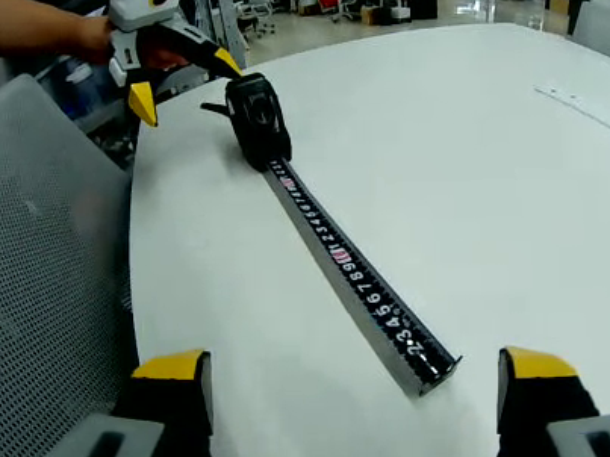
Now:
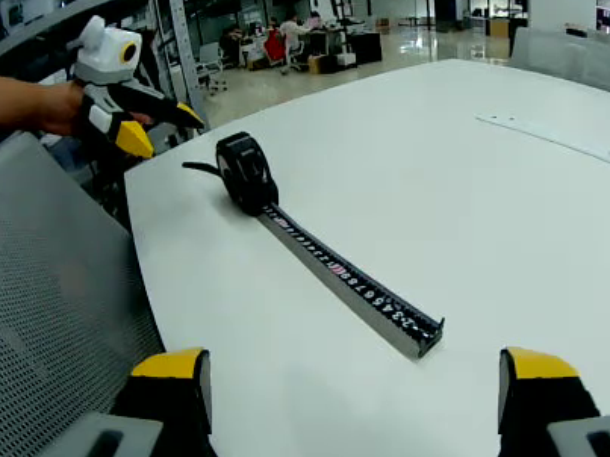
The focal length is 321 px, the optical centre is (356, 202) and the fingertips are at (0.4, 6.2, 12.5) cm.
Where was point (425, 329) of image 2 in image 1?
[436, 362]
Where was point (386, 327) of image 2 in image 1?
[385, 349]
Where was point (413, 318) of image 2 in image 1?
[423, 343]
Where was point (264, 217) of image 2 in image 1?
[269, 174]
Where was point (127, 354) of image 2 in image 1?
[101, 311]
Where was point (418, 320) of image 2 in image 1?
[428, 347]
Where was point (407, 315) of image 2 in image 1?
[416, 337]
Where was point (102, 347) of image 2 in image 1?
[76, 303]
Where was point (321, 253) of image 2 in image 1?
[326, 230]
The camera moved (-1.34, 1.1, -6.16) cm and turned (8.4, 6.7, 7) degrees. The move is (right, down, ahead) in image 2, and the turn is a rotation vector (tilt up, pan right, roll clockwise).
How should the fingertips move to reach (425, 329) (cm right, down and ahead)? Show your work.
Match in image 1: (436, 362)
Lens distortion: noticeable, but triangulation still works here
Corrected for the turn = (436, 362) rotated by (-8.4, -6.7, -7) degrees = (425, 411)
Shift in y = 411 - 329 = 82 px
Pixels from centre = 411 - 202 = 209 px
Depth = (focal length * move down - pixels from centre * move ahead) / shift = (321 * 1.1 - 209 * (-6.16)) / 82 = (353.1 - (-1287.44)) / 82 = 1640.54 / 82 = 20.0 cm
Right of the camera: about 4.6 cm
Down from the camera: about 8.5 cm
From the fingertips = (right, down, depth) - fingertips = (4.6, 8.5, 20.0) - (0.4, 6.2, 12.5) = (4.2, 2.3, 7.5) cm
If I closed now, would that point be between the fingertips? no
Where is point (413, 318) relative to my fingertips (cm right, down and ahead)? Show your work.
Match in image 1: (423, 343)
Lens distortion: noticeable, but triangulation still works here
Corrected for the turn = (423, 343) rotated by (-8.4, -6.7, -7) degrees = (409, 392)
Shift in y = 392 - 318 = 74 px
Pixels from centre = 392 - 202 = 190 px
Depth = (focal length * move down - pixels from centre * move ahead) / shift = (321 * 1.1 - 190 * (-6.16)) / 74 = (353.1 - (-1170.4)) / 74 = 1523.5 / 74 = 20.6 cm
Right of the camera: about 3.9 cm
Down from the camera: about 7.9 cm
From the fingertips = (right, down, depth) - fingertips = (3.9, 7.9, 20.6) - (0.4, 6.2, 12.5) = (3.5, 1.7, 8.1) cm
If I closed now, would that point be between the fingertips? no
